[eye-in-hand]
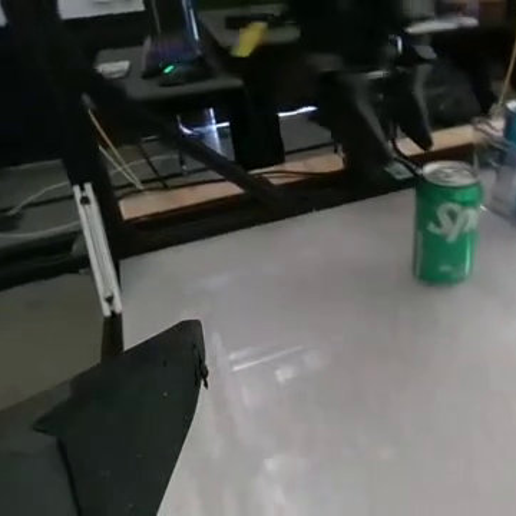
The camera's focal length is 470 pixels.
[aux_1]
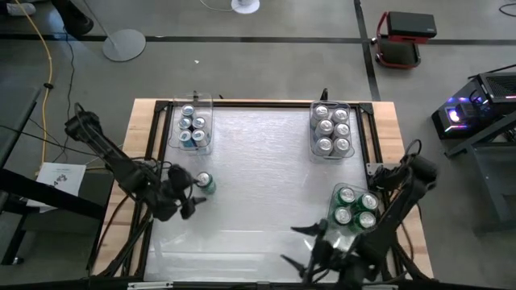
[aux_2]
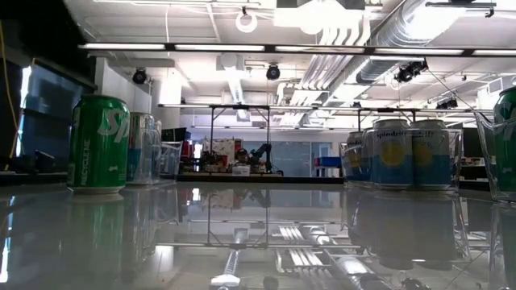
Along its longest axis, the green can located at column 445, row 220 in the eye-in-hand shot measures 5 inches.
